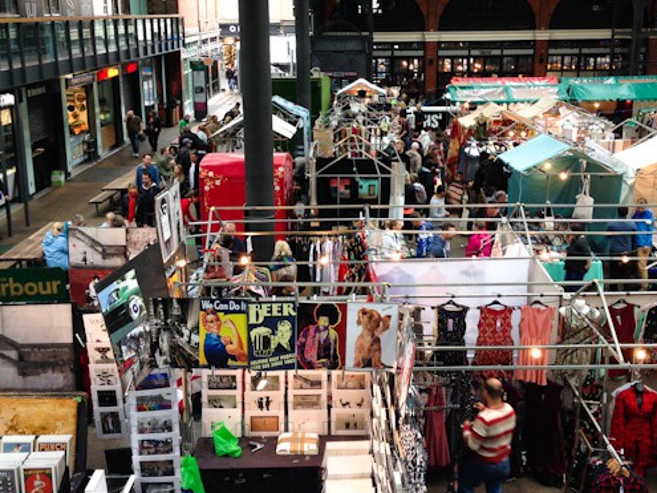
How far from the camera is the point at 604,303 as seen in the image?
676 centimetres

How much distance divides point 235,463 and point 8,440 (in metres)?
2.03

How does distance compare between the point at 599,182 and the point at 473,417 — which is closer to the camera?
the point at 473,417

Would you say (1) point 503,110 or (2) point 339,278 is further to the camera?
(1) point 503,110

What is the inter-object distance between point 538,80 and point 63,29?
1562 cm

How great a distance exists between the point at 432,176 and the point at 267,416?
35.2 feet

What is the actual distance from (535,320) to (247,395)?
2.99 metres

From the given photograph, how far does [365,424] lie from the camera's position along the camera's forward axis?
7.66m

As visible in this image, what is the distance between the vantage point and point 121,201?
1877cm

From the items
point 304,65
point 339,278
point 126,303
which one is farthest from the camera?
point 304,65

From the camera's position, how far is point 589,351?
8245 millimetres

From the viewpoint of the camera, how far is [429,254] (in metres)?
11.9

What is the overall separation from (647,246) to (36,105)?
16.8 m

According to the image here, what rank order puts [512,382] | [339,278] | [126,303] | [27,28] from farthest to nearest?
[27,28] → [339,278] → [512,382] → [126,303]

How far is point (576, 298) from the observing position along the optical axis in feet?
25.9

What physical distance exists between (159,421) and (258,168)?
5.36 metres

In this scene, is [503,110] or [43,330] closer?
[43,330]

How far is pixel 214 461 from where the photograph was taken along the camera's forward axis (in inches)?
287

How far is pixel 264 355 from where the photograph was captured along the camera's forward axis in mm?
6529

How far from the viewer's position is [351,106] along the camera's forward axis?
23.1 metres

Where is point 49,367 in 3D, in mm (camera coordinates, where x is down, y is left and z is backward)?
(1155, 2673, -7459)

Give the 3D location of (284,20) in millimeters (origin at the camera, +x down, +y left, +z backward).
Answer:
(-20113, 3904, -67354)

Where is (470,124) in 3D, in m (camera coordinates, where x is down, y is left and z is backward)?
(-3.32, -3.86, -20.55)
